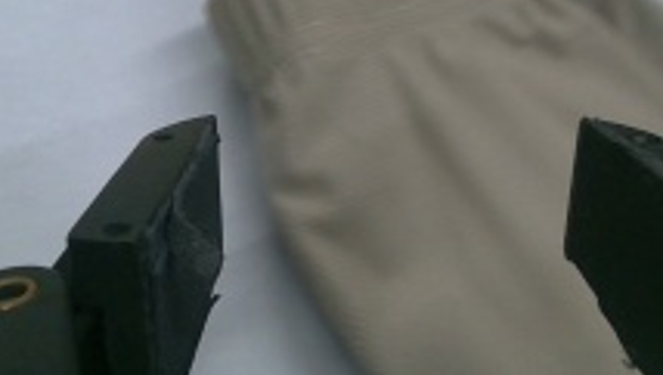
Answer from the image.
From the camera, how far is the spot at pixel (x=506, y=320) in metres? 0.134 meters
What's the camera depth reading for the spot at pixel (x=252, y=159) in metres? 0.146 meters
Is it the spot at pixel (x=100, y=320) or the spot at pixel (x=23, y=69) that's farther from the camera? the spot at pixel (x=23, y=69)
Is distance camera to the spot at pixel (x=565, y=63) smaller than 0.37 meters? yes
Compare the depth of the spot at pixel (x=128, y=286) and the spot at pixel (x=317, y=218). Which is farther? the spot at pixel (x=317, y=218)
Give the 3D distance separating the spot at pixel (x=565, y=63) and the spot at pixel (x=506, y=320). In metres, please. 0.083 meters
